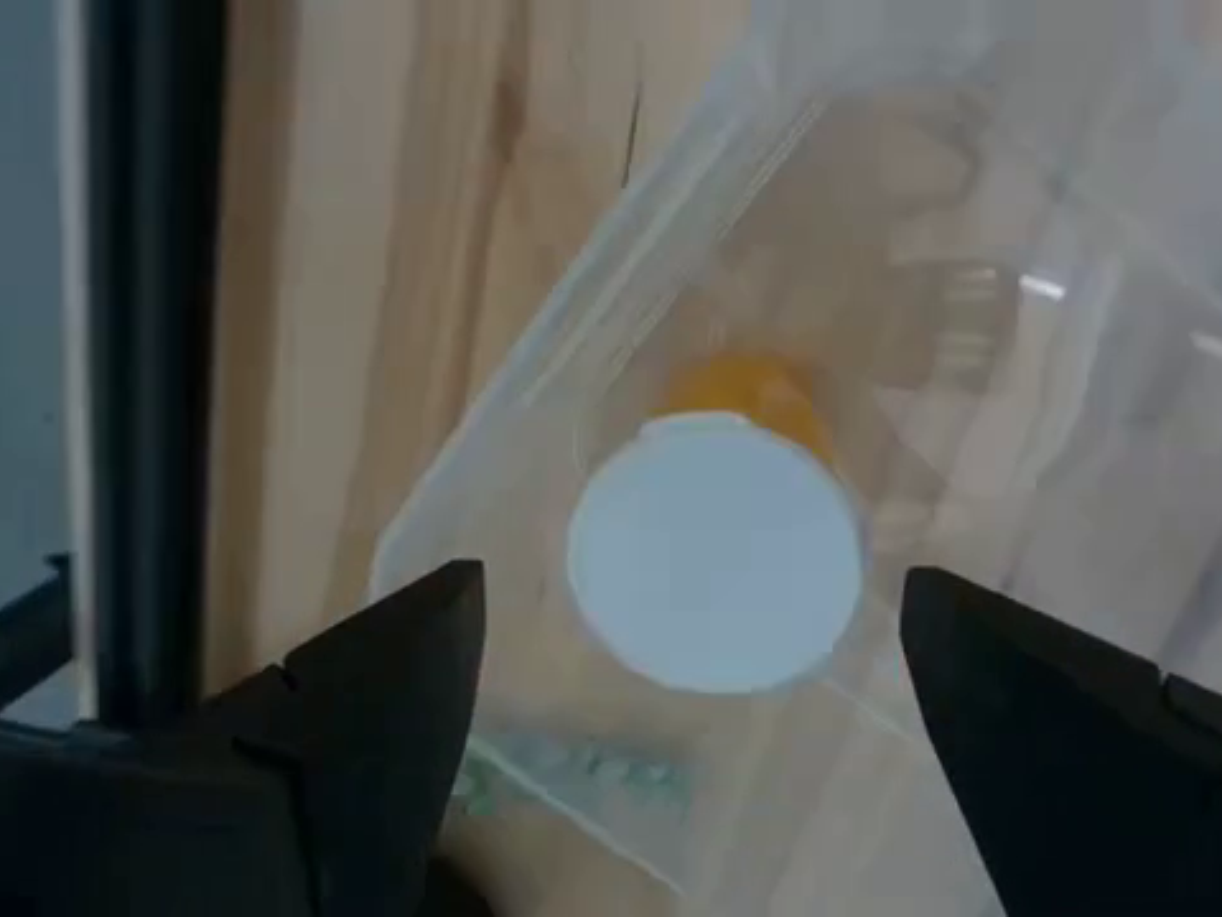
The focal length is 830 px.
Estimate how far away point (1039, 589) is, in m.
0.19
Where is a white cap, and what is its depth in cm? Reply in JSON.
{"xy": [711, 533], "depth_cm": 11.7}
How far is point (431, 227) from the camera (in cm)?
18.1
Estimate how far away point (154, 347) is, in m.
0.18
